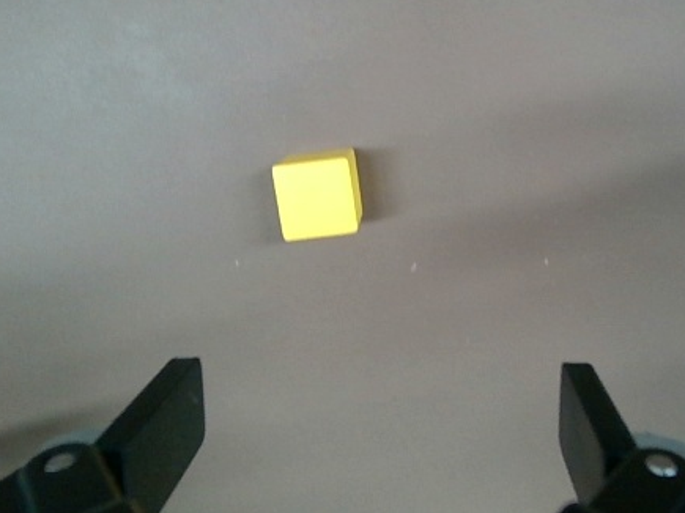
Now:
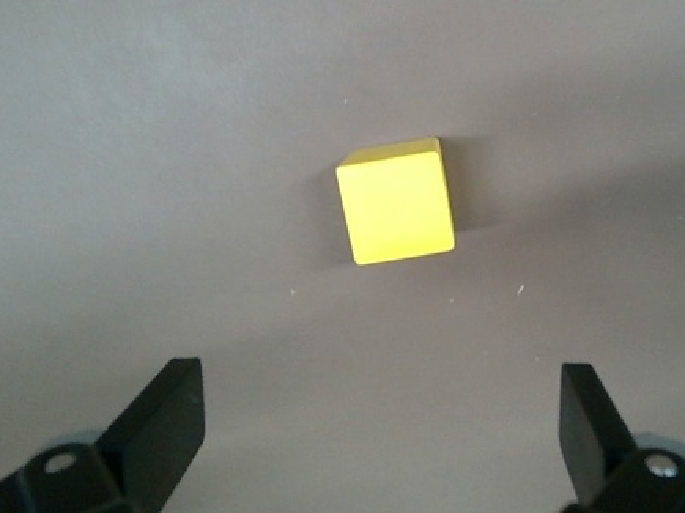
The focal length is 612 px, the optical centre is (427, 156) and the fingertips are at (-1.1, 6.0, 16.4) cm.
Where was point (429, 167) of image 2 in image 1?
[341, 169]
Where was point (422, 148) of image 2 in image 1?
[338, 155]
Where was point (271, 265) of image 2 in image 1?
[220, 241]
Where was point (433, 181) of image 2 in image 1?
[345, 180]
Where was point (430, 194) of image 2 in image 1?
[342, 190]
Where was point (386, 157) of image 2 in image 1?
[310, 160]
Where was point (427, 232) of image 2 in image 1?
[338, 219]
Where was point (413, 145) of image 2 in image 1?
[333, 152]
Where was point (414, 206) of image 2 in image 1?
[330, 199]
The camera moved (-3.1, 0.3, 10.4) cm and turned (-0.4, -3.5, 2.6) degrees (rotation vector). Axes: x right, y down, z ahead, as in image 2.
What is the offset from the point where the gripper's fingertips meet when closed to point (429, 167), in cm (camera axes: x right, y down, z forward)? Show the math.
Match in image 1: (341, 169)
Lens distortion: small
Without the rotation = (341, 169) rotated by (0.4, 3.5, -2.6) degrees = (379, 168)
Disparity in x = 379 − 429 = -50 px
Pixels from centre = 379 − 427 = -48 px
Depth = (focal length × move right − pixels from centre × move ahead) ÷ disparity = (612 × (-3.1) − (-48) × 10.4) ÷ (-50) = (-1897.2 − (-499.2)) ÷ (-50) = -1398 ÷ (-50) = 28.0 cm
Right of the camera = (x − centre x) × depth ÷ focal length = (429 − 427) × 28.0 ÷ 612 = 0.1 cm
Down from the camera = (y − centre y) × depth ÷ focal length = (167 − 156) × 28.0 ÷ 612 = 0.5 cm
Offset = (right, down, depth) − fingertips = (0.1, 0.5, 28.0) − (-1.1, 6.0, 16.4) = (1.2, -5.5, 11.6) cm
Between the fingers? no
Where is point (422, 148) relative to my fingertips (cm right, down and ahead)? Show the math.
Match in image 1: (338, 155)
Lens distortion: small
Without the rotation = (338, 155) rotated by (0.4, 3.5, -2.6) degrees = (376, 154)
Disparity in x = 376 − 422 = -46 px
Pixels from centre = 376 − 427 = -51 px
Depth = (focal length × move right − pixels from centre × move ahead) ÷ disparity = (612 × (-3.1) − (-51) × 10.4) ÷ (-46) = (-1897.2 − (-530.4)) ÷ (-46) = -1366.8 ÷ (-46) = 29.7 cm
Right of the camera = (x − centre x) × depth ÷ focal length = (422 − 427) × 29.7 ÷ 612 = -0.2 cm
Down from the camera = (y − centre y) × depth ÷ focal length = (148 − 156) × 29.7 ÷ 612 = -0.4 cm
Offset = (right, down, depth) − fingertips = (-0.2, -0.4, 29.7) − (-1.1, 6.0, 16.4) = (0.9, -6.4, 13.3) cm
Between the fingers? no
